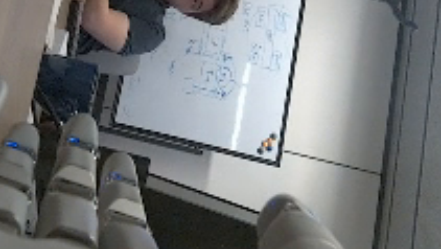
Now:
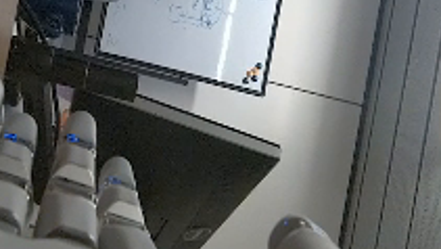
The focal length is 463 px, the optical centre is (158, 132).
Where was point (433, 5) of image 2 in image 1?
out of view
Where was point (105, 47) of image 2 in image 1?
[121, 118]
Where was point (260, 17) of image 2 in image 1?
[273, 88]
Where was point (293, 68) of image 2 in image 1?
[308, 137]
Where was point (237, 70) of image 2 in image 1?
[251, 139]
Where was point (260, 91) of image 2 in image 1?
[274, 160]
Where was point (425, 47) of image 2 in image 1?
out of view
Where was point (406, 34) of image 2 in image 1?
[421, 103]
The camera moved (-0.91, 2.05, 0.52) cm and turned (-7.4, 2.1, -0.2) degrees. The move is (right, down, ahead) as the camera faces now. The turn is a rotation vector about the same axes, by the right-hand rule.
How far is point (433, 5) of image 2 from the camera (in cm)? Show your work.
In image 1: out of view, so can't triangulate
Depth ≈ 207.8 cm
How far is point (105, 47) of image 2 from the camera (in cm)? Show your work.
In image 1: (121, 118)
Lens distortion: small, but non-square pixels can throw off triangulation
Depth ≈ 197.9 cm
